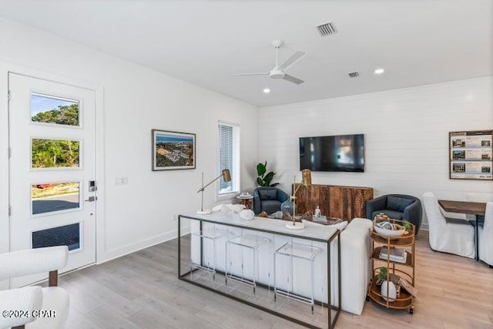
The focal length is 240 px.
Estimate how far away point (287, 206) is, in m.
4.805
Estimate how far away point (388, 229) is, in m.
2.328
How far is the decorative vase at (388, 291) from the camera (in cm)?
229.9
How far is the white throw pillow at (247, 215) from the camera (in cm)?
268.4
